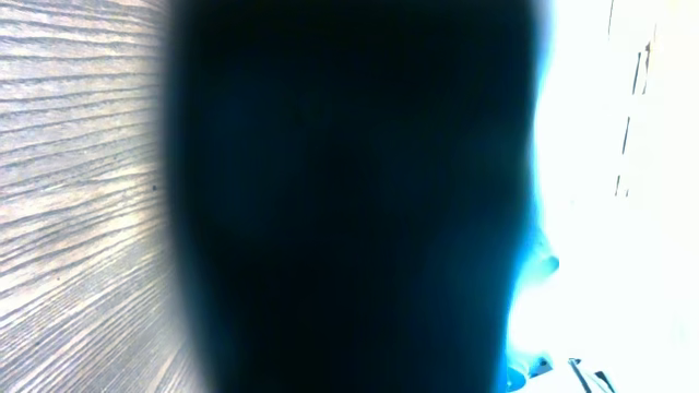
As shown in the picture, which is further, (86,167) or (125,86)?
(125,86)

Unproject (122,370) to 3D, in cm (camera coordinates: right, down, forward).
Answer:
(-15.5, 11.8, 23.9)

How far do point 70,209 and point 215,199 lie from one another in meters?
0.13

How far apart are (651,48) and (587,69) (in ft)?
0.45

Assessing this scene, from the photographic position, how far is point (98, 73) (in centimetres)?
22.3

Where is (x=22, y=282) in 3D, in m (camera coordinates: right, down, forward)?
(-0.159, 0.041, 0.170)

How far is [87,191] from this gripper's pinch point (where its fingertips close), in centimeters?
19.9

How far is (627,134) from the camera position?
0.85m

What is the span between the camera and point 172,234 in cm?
30.3

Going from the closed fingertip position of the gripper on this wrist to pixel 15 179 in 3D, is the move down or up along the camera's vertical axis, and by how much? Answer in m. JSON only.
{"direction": "up", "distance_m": 0.042}

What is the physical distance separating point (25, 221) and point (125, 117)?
101mm

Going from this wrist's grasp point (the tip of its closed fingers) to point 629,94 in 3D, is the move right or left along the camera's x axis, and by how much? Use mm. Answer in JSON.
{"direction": "right", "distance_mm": 659}

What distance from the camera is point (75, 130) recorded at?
20.4 centimetres

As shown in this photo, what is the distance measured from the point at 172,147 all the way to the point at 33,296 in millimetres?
157

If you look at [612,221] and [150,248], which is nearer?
[150,248]

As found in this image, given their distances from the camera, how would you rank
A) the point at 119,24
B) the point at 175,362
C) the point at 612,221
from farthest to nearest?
the point at 612,221 > the point at 175,362 > the point at 119,24

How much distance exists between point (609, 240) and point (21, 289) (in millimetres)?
1115

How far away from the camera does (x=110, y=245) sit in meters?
0.23

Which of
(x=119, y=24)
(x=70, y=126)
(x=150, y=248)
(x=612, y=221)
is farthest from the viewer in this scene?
(x=612, y=221)

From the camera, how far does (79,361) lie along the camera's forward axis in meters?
0.20

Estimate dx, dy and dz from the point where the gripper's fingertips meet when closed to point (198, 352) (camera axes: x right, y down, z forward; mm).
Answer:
(-144, 114, 241)

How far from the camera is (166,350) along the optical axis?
0.956 ft

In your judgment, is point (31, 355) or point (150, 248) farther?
point (150, 248)

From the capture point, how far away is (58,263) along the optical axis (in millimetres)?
191

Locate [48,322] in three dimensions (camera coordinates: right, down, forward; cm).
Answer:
(-15.8, 6.6, 18.4)

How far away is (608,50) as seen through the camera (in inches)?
31.99

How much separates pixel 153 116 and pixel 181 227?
97 mm
